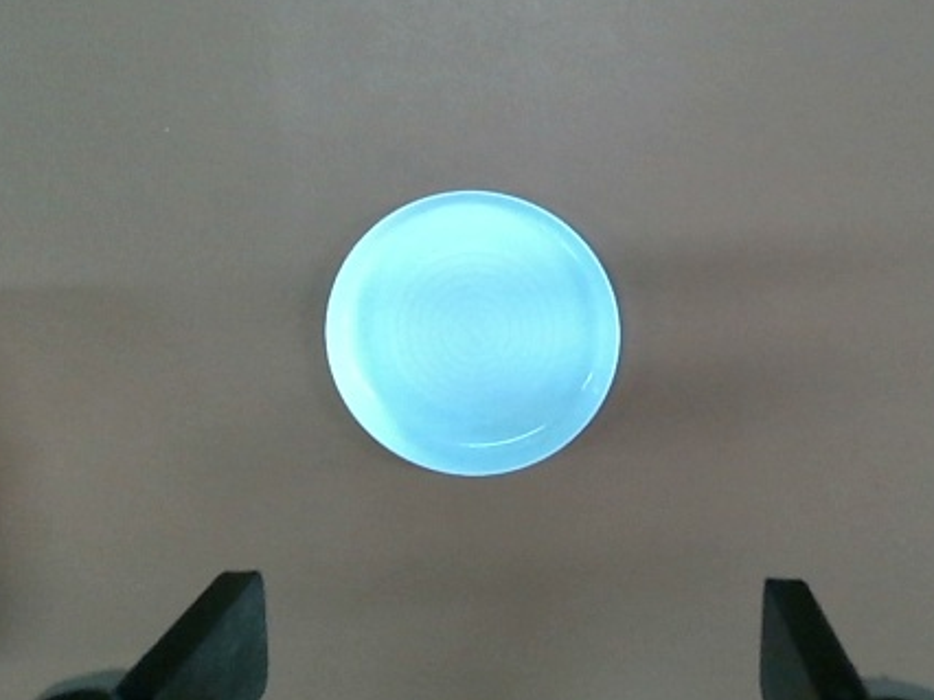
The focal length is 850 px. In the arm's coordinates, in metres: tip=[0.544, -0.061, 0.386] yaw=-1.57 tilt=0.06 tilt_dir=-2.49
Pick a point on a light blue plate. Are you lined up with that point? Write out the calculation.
Light blue plate: at (472, 328)
Going straight down, the gripper lands at: (534, 285)
Offset right in the picture ≈ -0.040 m
Offset up in the picture ≈ -0.026 m
Picture right, in the arm's axes = (cos(yaw), sin(yaw)) = (cos(-1.57), sin(-1.57)) = (0.001, -1.000)
Picture up, in the arm's axes = (-sin(yaw), cos(yaw)) = (1.000, 0.001)
Move = offset right · picture right + offset up · picture up = -0.040 · (0.001, -1.000) + (-0.026) · (1.000, 0.001) = (-0.026, 0.040) m
Target = tip + move = (0.544, -0.061) + (-0.026, 0.040) = (0.518, -0.021) m
Distance to move = √((-0.026)² + 0.040²) = 0.048 m
Lined up (within 0.02 m)? 0.048 ≥ 0.02, so no
